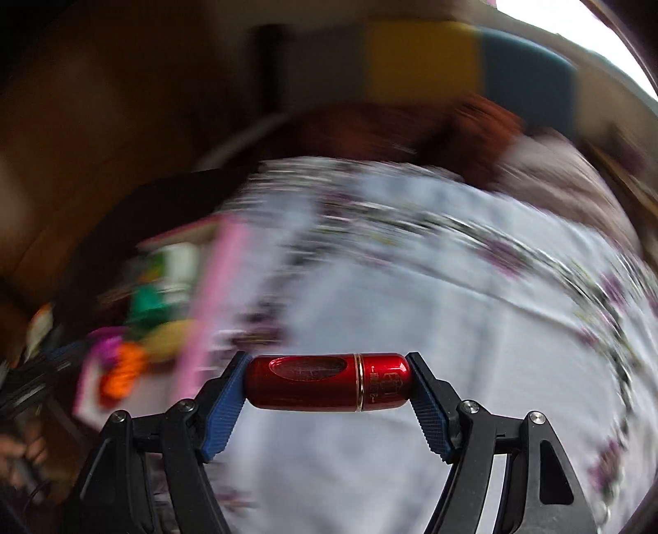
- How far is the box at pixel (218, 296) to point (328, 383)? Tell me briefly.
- Estimated: 21.0 centimeters.
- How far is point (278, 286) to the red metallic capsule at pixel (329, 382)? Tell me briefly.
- Estimated: 17.3 centimeters.
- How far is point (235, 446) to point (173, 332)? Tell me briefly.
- Estimated: 11.8 centimeters.
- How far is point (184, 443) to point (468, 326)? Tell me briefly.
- Estimated: 22.2 centimeters.
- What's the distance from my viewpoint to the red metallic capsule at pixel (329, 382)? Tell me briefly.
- Roughly 9.5 centimeters from the viewpoint.
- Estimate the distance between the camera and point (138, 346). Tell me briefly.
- 22.8 centimeters, roughly.
